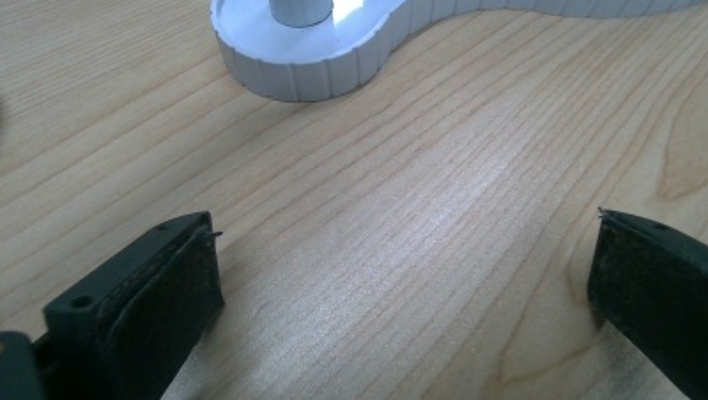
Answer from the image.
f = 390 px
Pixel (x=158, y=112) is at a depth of 0.125m.
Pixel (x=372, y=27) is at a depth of 0.119m.
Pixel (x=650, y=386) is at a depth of 0.084m.
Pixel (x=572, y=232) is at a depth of 0.102m.
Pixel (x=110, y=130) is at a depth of 0.122m.
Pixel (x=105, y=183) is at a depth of 0.113m.
